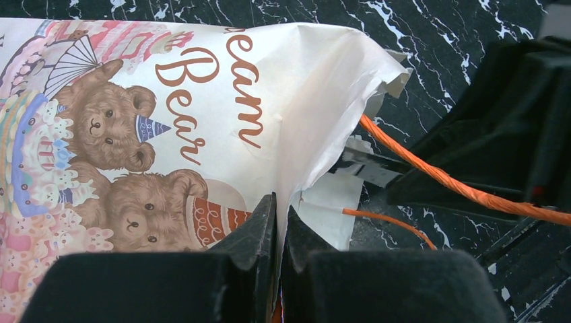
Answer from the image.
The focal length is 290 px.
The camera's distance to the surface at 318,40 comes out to 13.3 cm.
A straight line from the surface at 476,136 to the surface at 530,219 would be 26.4 cm long.
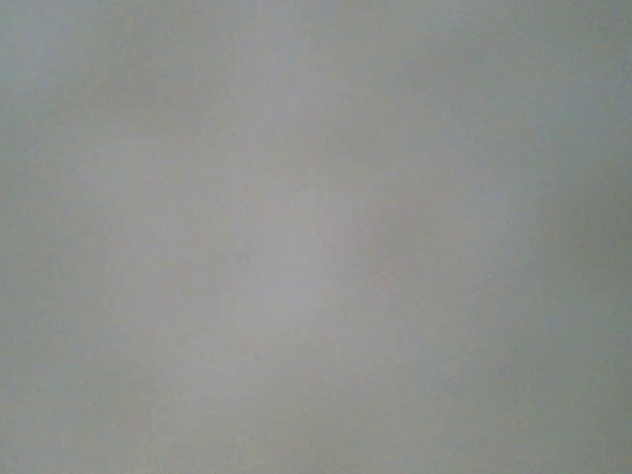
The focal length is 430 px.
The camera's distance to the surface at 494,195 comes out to 2.2 cm.
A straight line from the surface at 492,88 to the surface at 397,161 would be 0.6 cm long.
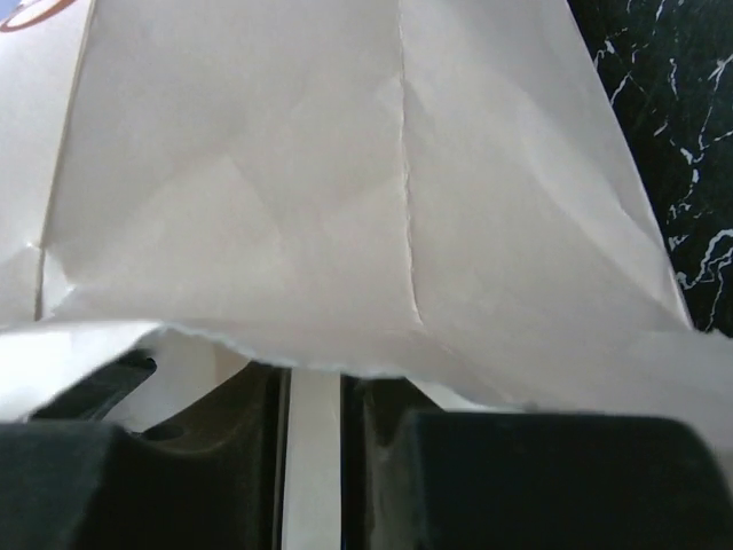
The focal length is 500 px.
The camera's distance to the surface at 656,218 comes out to 16.2 cm.
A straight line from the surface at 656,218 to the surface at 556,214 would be 3.1 cm long.
